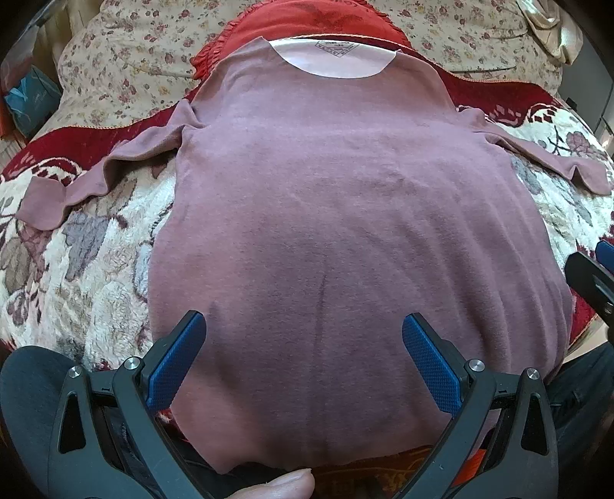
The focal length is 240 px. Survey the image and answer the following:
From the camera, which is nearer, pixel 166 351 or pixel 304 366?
pixel 166 351

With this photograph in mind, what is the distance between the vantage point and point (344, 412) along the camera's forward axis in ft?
0.355

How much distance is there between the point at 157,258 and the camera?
128mm

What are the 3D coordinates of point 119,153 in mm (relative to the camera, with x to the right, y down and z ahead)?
(-191, -101, 174)

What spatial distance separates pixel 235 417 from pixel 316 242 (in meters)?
0.116

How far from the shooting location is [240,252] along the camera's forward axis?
0.446ft

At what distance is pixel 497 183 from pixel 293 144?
20.8cm

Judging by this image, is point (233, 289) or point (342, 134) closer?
point (233, 289)

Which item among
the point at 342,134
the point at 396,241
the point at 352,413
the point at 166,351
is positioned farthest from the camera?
the point at 342,134

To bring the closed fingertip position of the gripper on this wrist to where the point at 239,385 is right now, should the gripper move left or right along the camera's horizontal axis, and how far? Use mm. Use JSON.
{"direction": "left", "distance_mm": 35}

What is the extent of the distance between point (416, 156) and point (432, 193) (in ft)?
0.166

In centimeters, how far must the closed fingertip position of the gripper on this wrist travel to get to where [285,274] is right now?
2.5

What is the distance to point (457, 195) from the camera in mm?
161

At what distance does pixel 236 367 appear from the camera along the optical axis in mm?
114

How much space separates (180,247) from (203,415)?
0.104 m

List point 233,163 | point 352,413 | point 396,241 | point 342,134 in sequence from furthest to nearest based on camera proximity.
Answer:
point 342,134, point 233,163, point 396,241, point 352,413

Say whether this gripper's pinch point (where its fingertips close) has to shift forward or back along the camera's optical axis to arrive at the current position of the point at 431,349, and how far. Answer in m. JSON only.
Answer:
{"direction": "back", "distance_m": 0.052}

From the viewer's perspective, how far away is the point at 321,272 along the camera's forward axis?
0.138 m

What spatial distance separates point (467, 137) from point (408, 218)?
19.4 centimetres

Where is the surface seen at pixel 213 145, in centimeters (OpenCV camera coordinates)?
(-8.0, -9.4, 18.4)

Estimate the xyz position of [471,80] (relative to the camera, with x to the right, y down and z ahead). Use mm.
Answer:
(381, -387, 325)

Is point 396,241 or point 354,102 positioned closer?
point 396,241

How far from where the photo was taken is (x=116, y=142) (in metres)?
0.288

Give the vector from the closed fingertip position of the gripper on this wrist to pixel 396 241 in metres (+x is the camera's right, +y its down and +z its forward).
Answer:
(0.062, -0.042, 0.017)

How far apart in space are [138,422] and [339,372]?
0.334 feet

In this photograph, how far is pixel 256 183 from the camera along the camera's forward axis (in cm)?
16.2

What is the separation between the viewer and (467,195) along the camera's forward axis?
162 millimetres
